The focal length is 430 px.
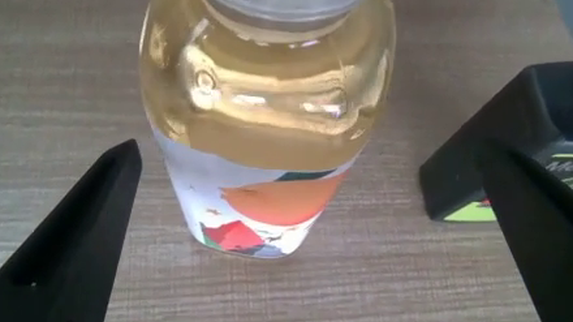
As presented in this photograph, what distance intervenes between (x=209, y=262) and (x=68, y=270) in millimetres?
143

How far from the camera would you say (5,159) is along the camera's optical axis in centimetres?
21.7

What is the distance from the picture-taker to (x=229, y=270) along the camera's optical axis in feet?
0.70

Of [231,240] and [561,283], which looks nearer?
[561,283]

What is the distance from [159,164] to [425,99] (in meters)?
0.17

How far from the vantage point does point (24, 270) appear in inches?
2.91

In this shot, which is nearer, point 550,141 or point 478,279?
point 550,141

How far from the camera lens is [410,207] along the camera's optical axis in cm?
24.5

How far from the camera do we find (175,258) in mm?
212

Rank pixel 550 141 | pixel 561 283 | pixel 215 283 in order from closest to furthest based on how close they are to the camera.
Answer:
1. pixel 561 283
2. pixel 550 141
3. pixel 215 283

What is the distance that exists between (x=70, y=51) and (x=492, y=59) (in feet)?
0.90

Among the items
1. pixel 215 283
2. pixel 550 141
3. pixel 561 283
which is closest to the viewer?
pixel 561 283

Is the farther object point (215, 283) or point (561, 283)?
point (215, 283)

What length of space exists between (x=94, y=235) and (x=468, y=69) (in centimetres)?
27.3

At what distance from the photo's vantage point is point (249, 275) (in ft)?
0.71

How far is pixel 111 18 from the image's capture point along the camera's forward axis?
258mm

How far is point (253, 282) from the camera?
0.21 metres

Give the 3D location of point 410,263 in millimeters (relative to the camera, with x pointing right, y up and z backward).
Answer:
(68, -56, -232)

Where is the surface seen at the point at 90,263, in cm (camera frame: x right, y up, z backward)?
(-4.0, -2.1, -8.5)

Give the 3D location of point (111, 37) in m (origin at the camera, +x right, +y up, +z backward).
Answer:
(-0.106, 0.075, -0.254)

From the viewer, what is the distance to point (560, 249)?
8.8 cm

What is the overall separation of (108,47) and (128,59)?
1.4 cm

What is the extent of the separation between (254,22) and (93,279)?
6.4 centimetres
